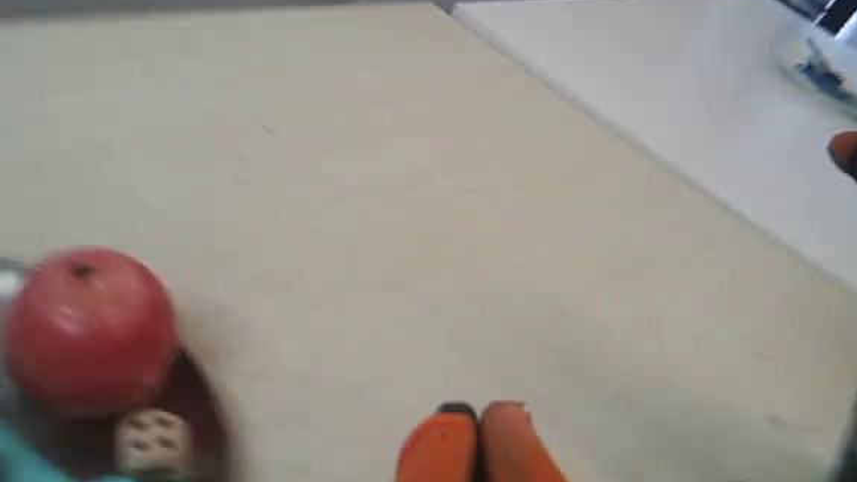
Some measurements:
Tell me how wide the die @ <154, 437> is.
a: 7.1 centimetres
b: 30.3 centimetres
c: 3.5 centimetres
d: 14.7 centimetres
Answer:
c
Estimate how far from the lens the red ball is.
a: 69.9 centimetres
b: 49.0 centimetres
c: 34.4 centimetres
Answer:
c
